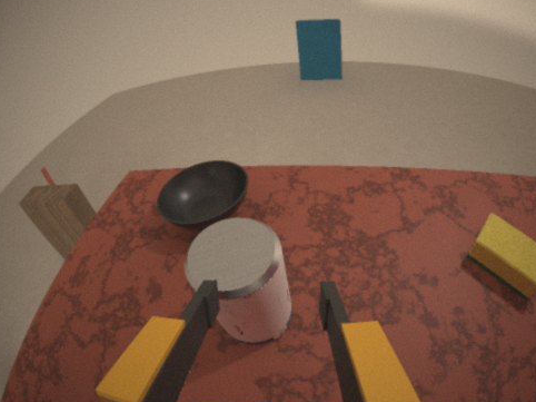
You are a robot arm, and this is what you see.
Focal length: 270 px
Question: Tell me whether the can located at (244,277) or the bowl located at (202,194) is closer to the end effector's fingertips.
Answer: the can

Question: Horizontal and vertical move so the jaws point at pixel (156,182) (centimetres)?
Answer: 23.2 cm to the left / 4.5 cm up

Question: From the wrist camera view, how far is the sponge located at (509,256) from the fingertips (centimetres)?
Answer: 28.1 cm

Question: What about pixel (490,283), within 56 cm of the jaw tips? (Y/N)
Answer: Y

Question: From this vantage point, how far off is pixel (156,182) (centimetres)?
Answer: 46.2 cm

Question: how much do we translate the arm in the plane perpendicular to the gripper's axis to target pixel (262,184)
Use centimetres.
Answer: 2.5 cm to the left / 4.1 cm up

